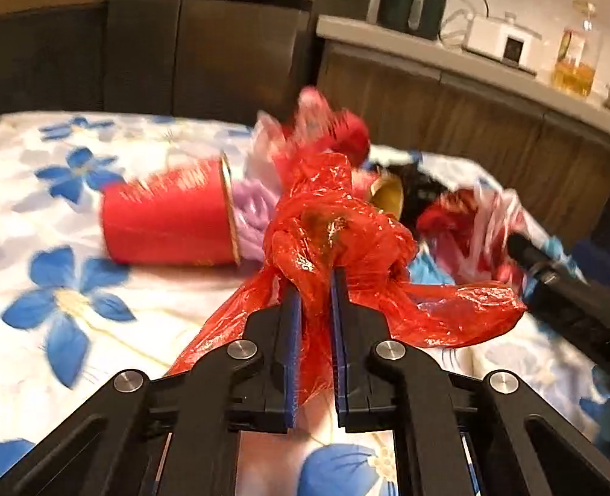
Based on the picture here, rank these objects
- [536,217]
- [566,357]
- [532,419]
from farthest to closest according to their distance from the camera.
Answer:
[536,217], [566,357], [532,419]

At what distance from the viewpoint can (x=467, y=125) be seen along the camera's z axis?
2.734ft

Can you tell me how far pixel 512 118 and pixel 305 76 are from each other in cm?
55.0

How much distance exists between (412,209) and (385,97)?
700mm

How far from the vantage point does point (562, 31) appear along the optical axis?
3.142ft

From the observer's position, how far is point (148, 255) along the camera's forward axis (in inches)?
8.42

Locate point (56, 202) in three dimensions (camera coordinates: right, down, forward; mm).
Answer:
(-207, -29, 255)

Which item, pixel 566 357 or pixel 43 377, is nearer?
pixel 43 377

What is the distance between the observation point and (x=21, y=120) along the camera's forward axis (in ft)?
1.271

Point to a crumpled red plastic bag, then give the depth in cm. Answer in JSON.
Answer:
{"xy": [339, 246], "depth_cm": 12.7}

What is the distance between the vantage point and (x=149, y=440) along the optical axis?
6.5 cm

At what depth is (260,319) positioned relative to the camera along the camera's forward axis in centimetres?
9.9

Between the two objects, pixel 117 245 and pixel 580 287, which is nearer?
pixel 580 287

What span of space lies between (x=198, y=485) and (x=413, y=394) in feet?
0.144

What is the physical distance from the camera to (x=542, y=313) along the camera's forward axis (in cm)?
13.6

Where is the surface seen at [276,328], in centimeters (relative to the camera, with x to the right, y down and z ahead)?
(-0.7, 2.1, 9.4)

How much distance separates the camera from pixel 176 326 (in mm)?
200

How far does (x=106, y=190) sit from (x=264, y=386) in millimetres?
183
